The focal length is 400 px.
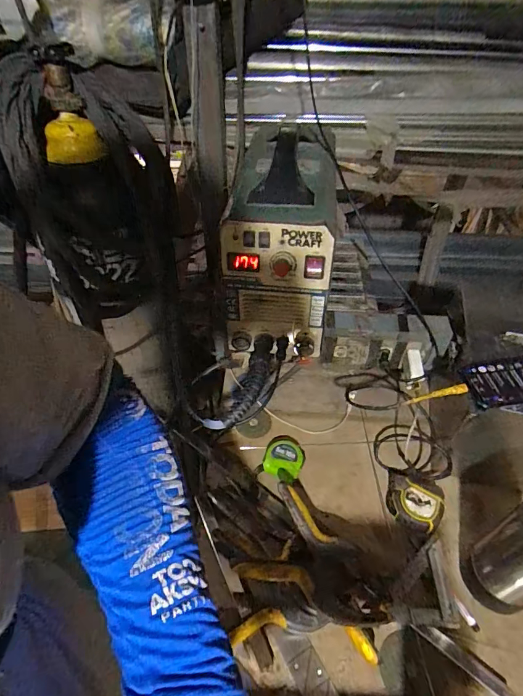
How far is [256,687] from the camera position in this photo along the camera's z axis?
50.1 cm

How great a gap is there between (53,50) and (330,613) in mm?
832

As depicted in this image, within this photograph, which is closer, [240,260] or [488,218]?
[240,260]

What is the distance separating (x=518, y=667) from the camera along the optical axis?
1.699ft

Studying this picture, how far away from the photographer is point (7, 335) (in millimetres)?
228

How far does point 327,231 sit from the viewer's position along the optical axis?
0.513 metres

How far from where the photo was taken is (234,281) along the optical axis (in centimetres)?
56.6

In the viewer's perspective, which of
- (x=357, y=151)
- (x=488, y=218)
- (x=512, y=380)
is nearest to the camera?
(x=512, y=380)

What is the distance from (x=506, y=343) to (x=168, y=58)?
77.0cm

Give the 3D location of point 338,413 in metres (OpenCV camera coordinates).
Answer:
(0.156, 0.132, 0.798)

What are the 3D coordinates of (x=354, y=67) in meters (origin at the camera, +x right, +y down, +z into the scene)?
(0.208, -0.629, 0.886)

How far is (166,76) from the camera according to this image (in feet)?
2.465

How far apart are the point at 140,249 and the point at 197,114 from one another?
1.097 ft

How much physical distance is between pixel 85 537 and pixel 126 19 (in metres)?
0.814

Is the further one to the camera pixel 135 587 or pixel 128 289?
pixel 128 289

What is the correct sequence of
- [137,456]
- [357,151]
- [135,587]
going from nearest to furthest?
[135,587] → [137,456] → [357,151]

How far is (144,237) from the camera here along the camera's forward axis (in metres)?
0.685

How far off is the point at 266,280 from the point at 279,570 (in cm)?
38.5

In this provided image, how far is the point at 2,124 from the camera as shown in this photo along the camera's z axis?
529 millimetres

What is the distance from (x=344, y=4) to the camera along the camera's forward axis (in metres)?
1.587

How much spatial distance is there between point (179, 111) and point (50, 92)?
0.952ft

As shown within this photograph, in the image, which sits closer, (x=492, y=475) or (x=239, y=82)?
(x=492, y=475)

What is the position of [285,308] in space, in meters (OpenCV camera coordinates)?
(0.036, -0.059, 0.593)
